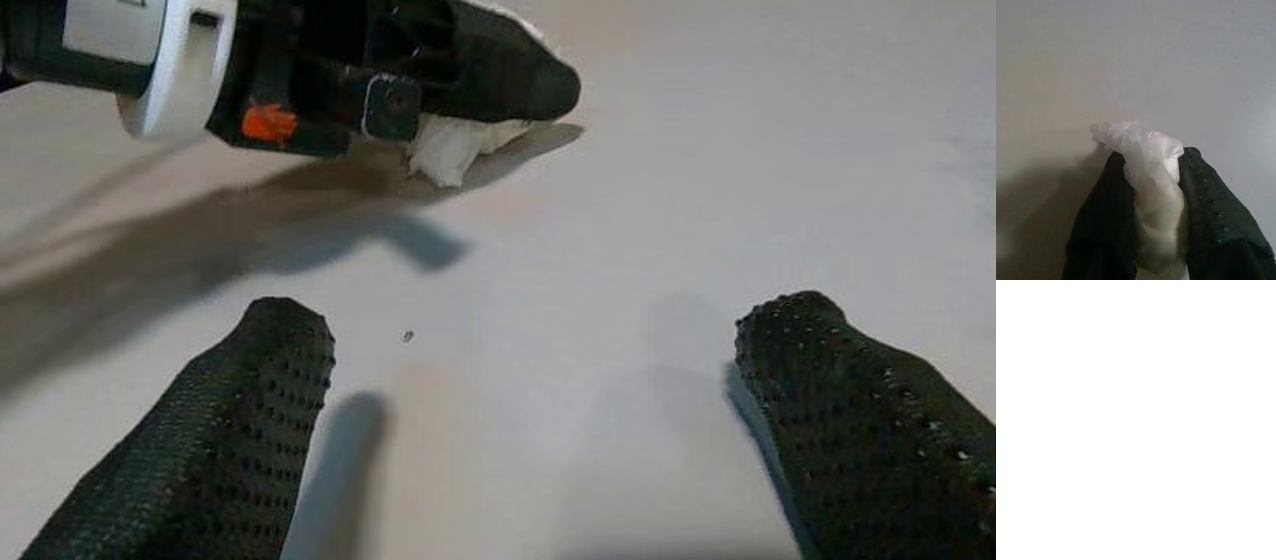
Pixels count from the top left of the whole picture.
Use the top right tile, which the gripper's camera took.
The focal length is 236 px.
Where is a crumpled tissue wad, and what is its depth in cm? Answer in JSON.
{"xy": [1146, 175], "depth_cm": 6.8}
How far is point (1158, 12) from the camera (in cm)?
13.1
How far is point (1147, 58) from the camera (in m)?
0.120
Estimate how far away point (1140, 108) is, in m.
0.112
